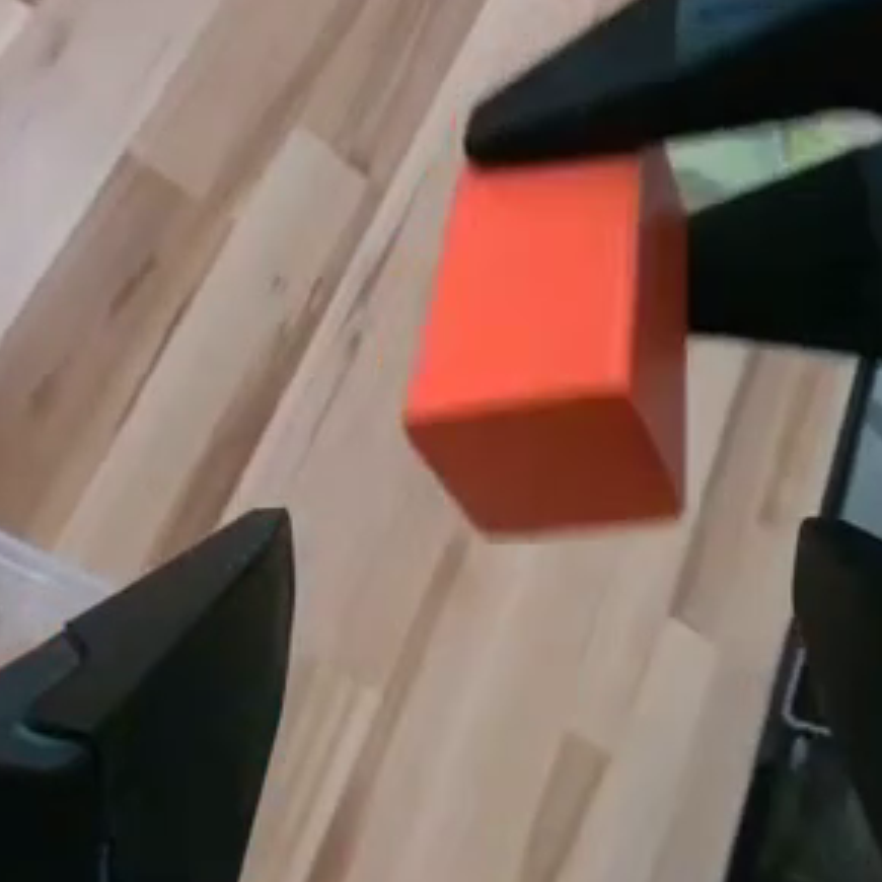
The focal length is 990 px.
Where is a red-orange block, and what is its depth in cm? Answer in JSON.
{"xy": [545, 399], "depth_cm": 12.0}
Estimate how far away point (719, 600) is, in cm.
49.3
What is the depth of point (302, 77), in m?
0.366
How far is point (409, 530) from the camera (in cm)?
38.0
